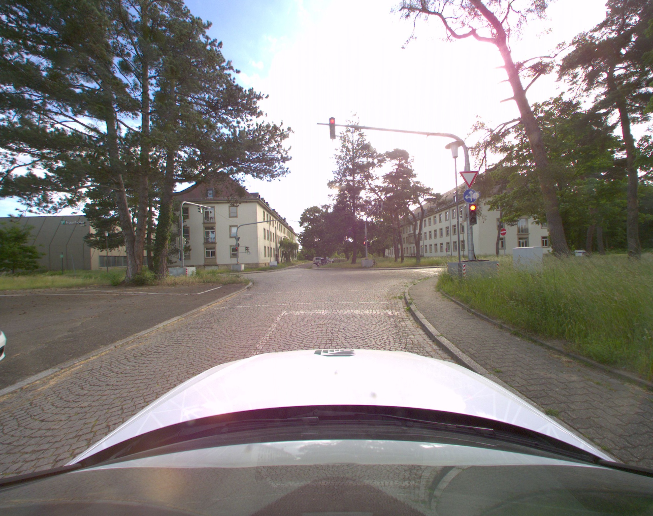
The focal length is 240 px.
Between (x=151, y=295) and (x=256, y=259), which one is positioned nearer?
(x=151, y=295)

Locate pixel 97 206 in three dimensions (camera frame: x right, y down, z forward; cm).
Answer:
(-1127, -240, 1181)

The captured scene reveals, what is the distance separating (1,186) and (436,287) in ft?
59.2

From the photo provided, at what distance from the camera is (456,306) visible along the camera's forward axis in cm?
667

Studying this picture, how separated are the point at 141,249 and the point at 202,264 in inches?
1151

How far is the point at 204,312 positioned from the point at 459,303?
304 inches

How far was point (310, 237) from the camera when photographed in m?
54.6

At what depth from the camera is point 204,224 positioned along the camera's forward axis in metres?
42.6

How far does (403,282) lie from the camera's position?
14.4 meters

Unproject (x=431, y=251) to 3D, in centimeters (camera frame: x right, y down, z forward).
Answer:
(2646, -121, 6442)

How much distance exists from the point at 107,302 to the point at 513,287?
13008 mm

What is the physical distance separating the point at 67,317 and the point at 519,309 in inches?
444

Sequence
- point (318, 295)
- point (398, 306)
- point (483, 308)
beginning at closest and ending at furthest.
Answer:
1. point (483, 308)
2. point (398, 306)
3. point (318, 295)

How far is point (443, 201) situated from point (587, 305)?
27.1m

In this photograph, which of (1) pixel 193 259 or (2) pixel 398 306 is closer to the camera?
(2) pixel 398 306

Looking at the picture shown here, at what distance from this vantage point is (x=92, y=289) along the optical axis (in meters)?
13.7

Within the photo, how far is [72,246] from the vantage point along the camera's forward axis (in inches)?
1643

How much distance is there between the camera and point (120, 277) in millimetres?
16401

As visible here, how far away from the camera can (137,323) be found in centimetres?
632

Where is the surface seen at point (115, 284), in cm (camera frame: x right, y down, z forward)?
(-1281, 166, 1451)

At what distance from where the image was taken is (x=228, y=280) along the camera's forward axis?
608 inches

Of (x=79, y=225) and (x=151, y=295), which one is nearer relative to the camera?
(x=151, y=295)

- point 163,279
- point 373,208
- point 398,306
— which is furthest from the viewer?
point 373,208
